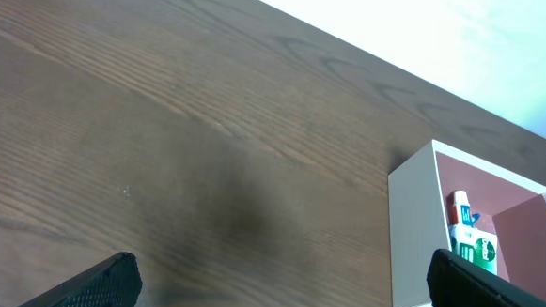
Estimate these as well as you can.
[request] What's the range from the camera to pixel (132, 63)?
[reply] Roughly 414 millimetres
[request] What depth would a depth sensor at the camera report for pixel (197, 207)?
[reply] Roughly 329 millimetres
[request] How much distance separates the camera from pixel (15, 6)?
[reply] Roughly 407 millimetres
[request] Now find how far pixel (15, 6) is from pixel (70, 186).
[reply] Roughly 287 millimetres
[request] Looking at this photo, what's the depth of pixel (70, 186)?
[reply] Roughly 300 millimetres
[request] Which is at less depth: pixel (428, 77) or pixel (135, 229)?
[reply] Pixel (135, 229)
